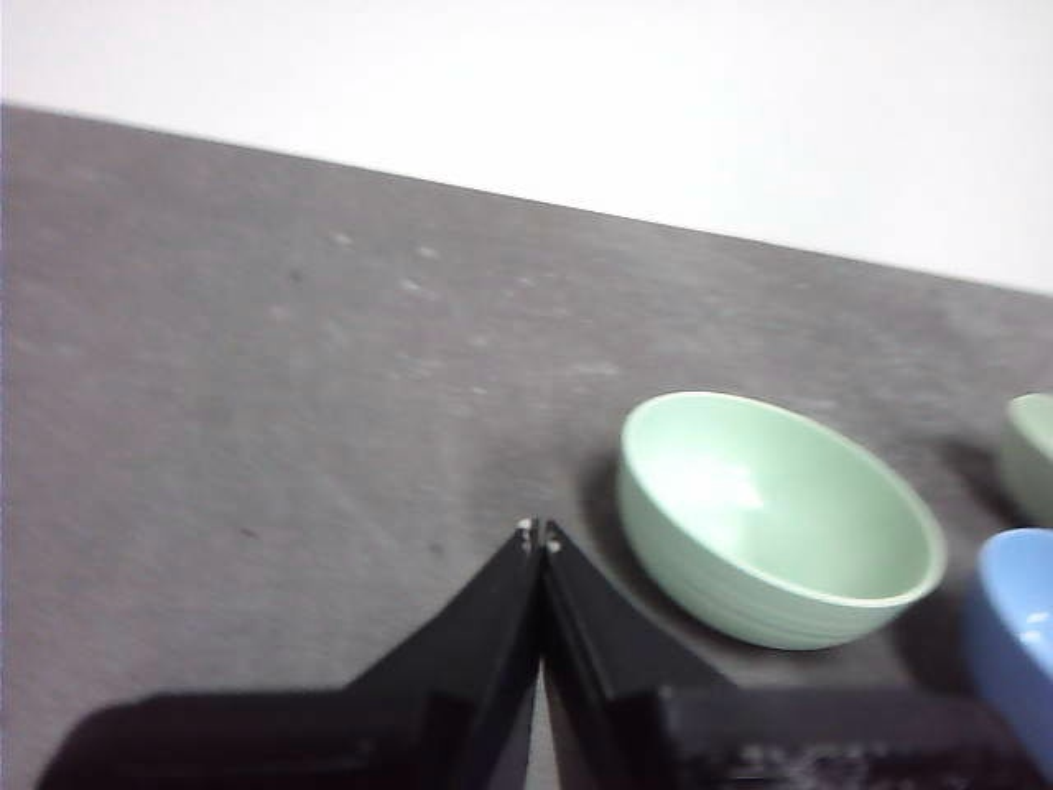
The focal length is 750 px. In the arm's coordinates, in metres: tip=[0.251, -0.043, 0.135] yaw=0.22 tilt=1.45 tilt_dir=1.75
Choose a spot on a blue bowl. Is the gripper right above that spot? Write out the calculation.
Blue bowl: at (1019, 641)
Going straight down, the gripper lands: below the image
Error right in the image ~ 0.205 m
Error up in the image ~ 0.097 m
Image right, in the arm's axes = (cos(yaw), sin(yaw)) = (cos(0.22), sin(0.22)) = (0.976, 0.218)
Image up, in the arm's axes = (-sin(yaw), cos(yaw)) = (-0.218, 0.976)
Move = error right * image right + error up * image up = 0.205 * (0.976, 0.218) + 0.097 * (-0.218, 0.976) = (0.179, 0.139) m
Goal = tip + move = (0.251, -0.043) + (0.179, 0.139) = (0.430, 0.096) m
Distance to move = sqrt(0.179**2 + 0.139**2) = 0.227 m
Lined up (within 0.02 m)? 0.227 >= 0.02, so no
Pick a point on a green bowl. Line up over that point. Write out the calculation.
Green bowl: at (774, 515)
Going straight down, the gripper lands: below the image
Error right in the image ~ 0.152 m
Error up in the image ~ 0.197 m
Image right, in the arm's axes = (cos(yaw), sin(yaw)) = (cos(0.22), sin(0.22)) = (0.976, 0.218)
Image up, in the arm's axes = (-sin(yaw), cos(yaw)) = (-0.218, 0.976)
Move = error right * image right + error up * image up = 0.152 * (0.976, 0.218) + 0.197 * (-0.218, 0.976) = (0.105, 0.225) m
Goal = tip + move = (0.251, -0.043) + (0.105, 0.225) = (0.356, 0.182) m
Distance to move = sqrt(0.105**2 + 0.225**2) = 0.248 m
Lined up to begin with (within 0.02 m)? 0.248 >= 0.02, so no
